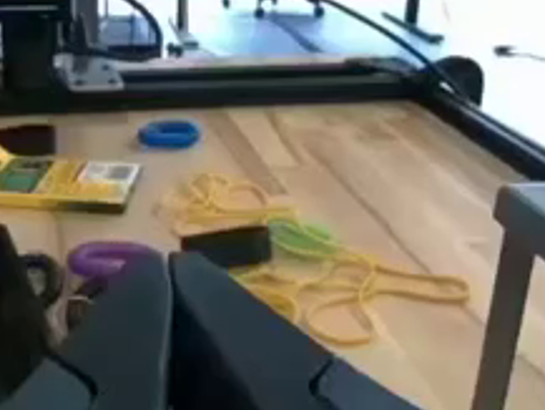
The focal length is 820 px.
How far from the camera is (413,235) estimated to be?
556 millimetres

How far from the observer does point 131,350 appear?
76 millimetres

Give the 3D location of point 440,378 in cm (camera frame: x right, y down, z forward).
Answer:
(7.7, 8.2, 41.9)

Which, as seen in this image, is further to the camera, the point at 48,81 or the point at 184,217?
the point at 48,81

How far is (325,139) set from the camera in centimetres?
71.2

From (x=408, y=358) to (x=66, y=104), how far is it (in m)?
0.427

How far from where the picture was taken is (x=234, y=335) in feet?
0.272

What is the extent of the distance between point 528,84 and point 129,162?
348.2cm

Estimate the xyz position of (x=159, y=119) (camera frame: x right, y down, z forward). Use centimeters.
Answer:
(-10.3, -7.7, 73.7)

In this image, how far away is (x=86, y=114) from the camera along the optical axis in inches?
29.11

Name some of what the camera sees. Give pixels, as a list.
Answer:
- green ring (302,237)
- blue ring (169,132)

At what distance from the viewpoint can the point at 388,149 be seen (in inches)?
27.62

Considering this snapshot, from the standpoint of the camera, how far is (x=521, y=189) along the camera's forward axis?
274 mm

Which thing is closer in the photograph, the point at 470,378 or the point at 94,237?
the point at 470,378

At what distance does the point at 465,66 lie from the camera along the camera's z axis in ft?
2.697

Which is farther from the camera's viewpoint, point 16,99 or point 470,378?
point 16,99

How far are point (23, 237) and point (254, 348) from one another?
1.507 ft

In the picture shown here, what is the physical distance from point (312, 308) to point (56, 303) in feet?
0.459
